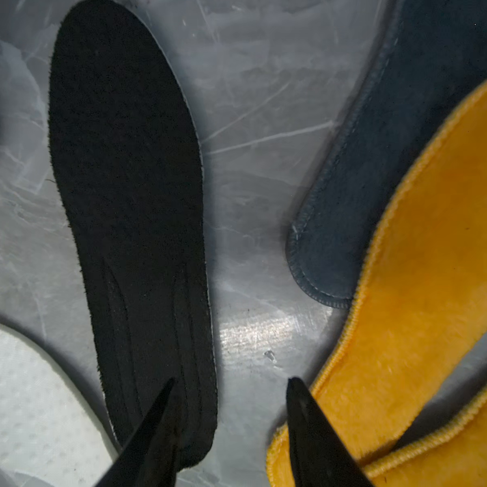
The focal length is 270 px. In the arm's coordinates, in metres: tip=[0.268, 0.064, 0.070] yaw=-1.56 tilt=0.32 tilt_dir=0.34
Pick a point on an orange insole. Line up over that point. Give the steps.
Orange insole: pixel (442, 236)
Spot straight below the gripper: (248, 313)
Gap right in the picture ≈ 0.095 m
Gap up in the picture ≈ 0.045 m
Picture right, in the arm's axes = (cos(yaw), sin(yaw)) = (cos(-1.56), sin(-1.56)) = (0.011, -1.000)
Picture up, in the arm's axes = (-sin(yaw), cos(yaw)) = (1.000, 0.011)
Move = gap right · picture right + gap up · picture up = 0.095 · (0.011, -1.000) + 0.045 · (1.000, 0.011) = (0.046, -0.095) m
Goal = tip + move = (0.268, 0.064) + (0.046, -0.095) = (0.314, -0.031) m
Distance to move = √(0.046² + (-0.095)²) = 0.106 m
Lined up before moving (within 0.02 m)? 0.106 ≥ 0.02, so no
